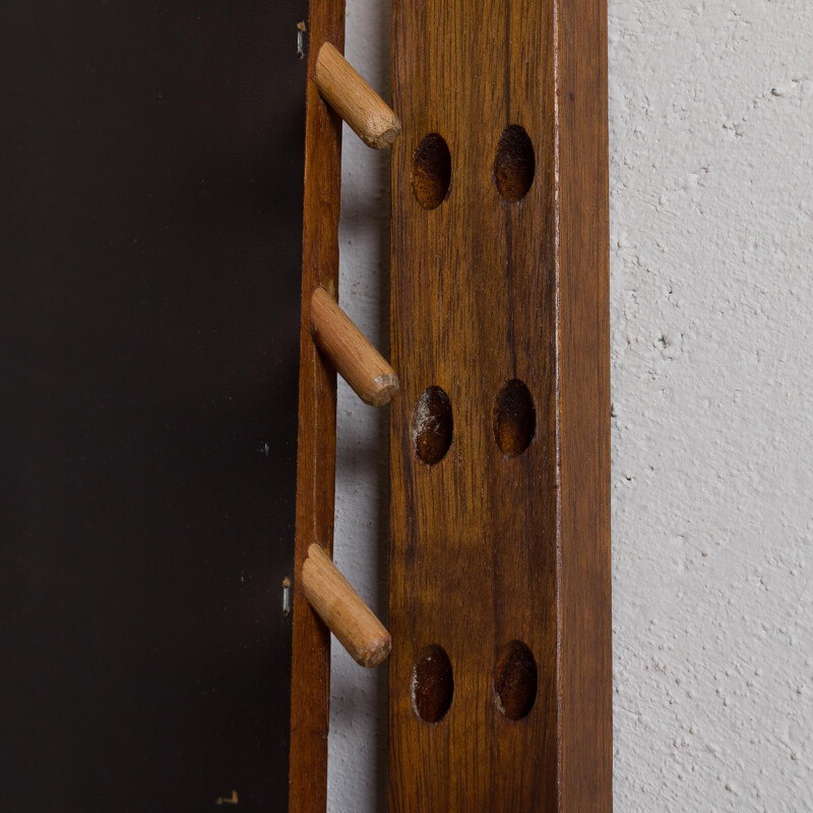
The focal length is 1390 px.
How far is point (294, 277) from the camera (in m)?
0.35
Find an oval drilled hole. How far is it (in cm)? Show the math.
Position in the image: (515, 680)
Edges: (515, 718), (516, 641)
Size in the image = sqrt((516 - 515)^2 + (718 - 641)^2) = 77 px
Physical size: about 1.8 cm
Distance = focal length * physical size / size in the image = 1390 * 1.8 / 77 = 32.5 cm
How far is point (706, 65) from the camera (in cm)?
34.2
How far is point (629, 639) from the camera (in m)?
0.34
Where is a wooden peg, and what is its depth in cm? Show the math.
Position in the image: (344, 610)
Edges: (308, 548), (380, 662)
Size in the image = sqrt((380 - 308)^2 + (662 - 548)^2) = 135 px
Physical size: about 3.3 cm
Distance = focal length * physical size / size in the image = 1390 * 3.3 / 135 = 34.0 cm
